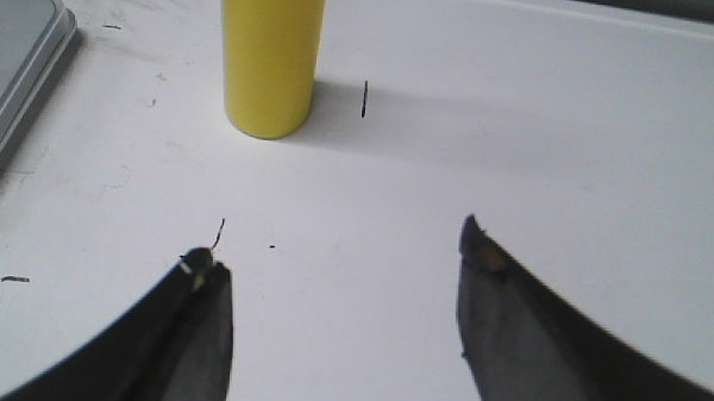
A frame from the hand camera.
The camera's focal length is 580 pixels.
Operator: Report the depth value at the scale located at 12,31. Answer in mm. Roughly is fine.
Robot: around 402 mm
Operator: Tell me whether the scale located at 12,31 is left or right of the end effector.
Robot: left
